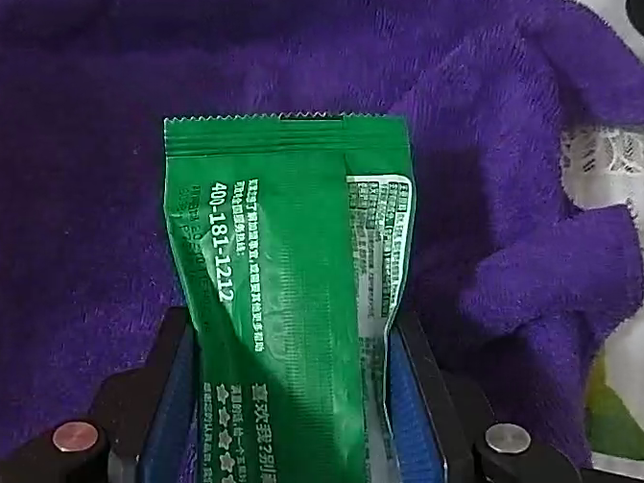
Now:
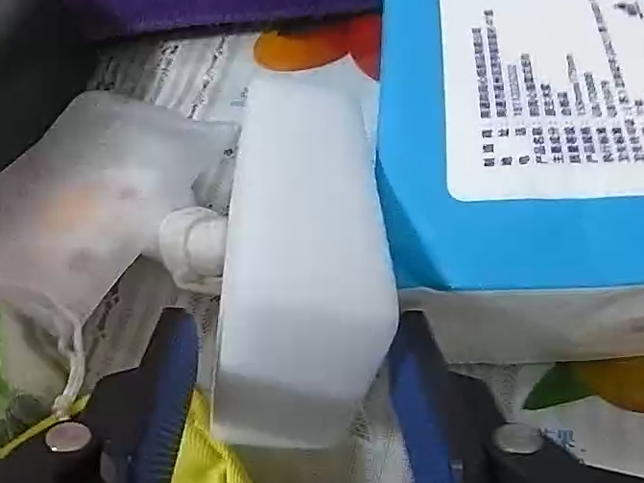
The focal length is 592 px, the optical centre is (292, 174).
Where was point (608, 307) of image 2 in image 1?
out of view
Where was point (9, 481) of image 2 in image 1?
on the gripper
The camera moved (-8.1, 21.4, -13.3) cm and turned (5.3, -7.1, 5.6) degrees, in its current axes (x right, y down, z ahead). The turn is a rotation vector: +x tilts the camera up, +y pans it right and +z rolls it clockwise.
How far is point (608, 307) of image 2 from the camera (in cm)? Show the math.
In image 1: out of view, so can't triangulate
Depth ≈ 11.2 cm
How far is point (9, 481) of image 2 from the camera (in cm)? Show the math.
In image 1: it moves with the camera, so can't triangulate
Depth ≈ 6.4 cm
